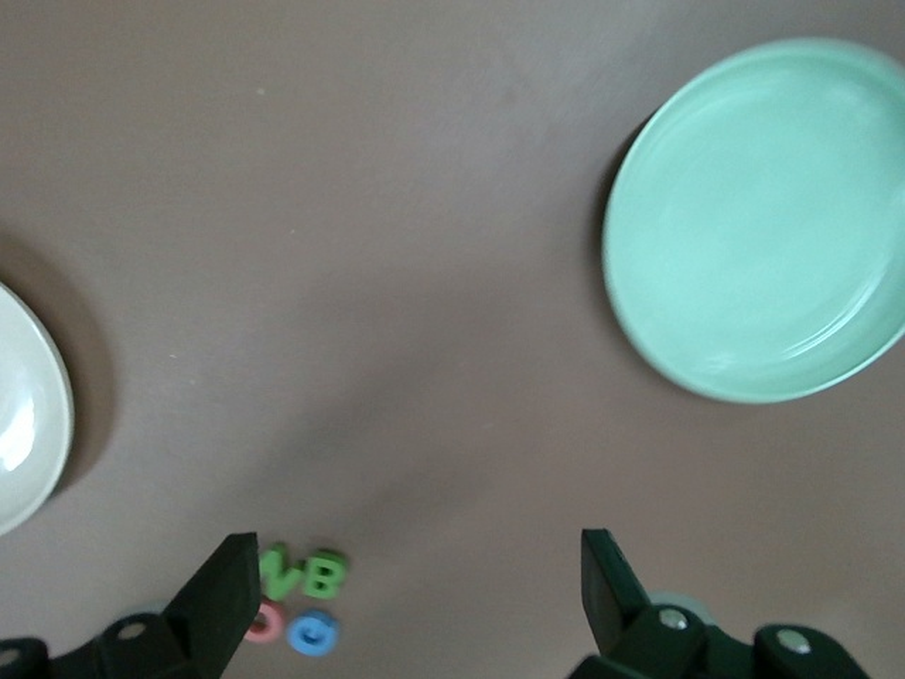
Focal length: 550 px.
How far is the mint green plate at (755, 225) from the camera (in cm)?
31.1
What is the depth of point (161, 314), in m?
0.342
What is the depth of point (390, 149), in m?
0.321
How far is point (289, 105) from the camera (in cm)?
31.6
